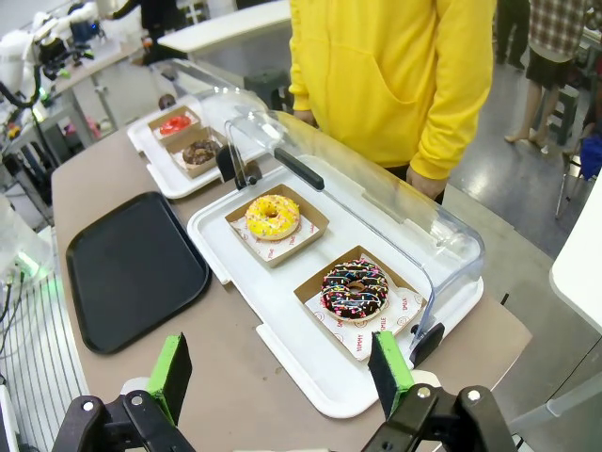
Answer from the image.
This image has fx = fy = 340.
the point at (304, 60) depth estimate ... 652 mm
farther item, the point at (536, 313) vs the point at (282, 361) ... the point at (536, 313)
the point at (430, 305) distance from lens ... 332 mm
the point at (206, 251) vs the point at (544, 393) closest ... the point at (206, 251)
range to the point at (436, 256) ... 327 mm
